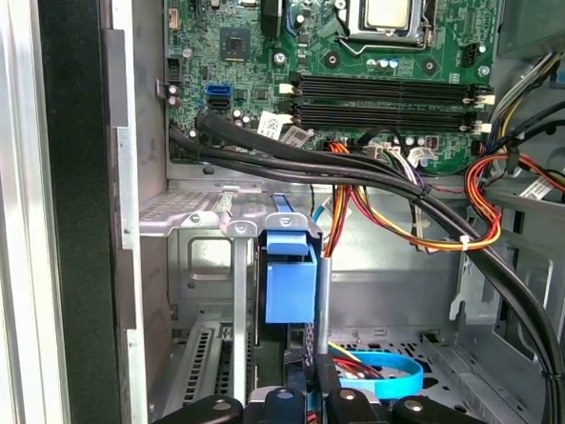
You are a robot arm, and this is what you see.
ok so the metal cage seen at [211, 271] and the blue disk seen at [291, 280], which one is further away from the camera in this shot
Of the metal cage seen at [211, 271] and the blue disk seen at [291, 280], the one sitting further away is the metal cage.
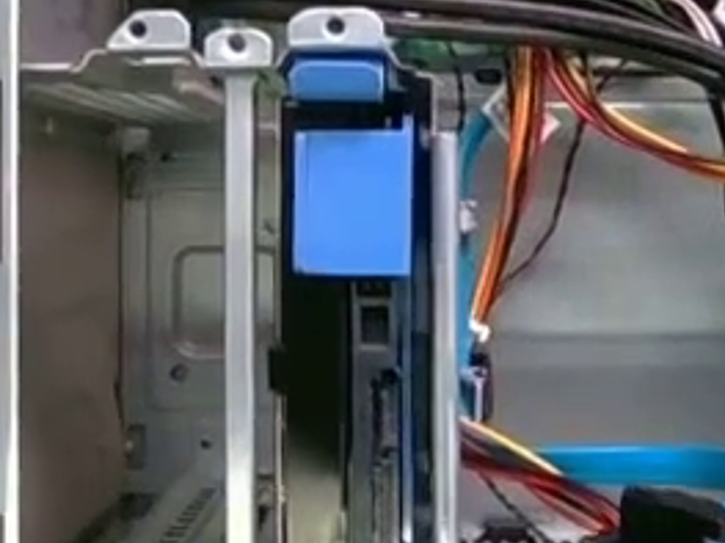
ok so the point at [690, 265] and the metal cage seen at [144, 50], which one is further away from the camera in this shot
Of the point at [690, 265] and the metal cage seen at [144, 50], the one sitting further away is the point at [690, 265].
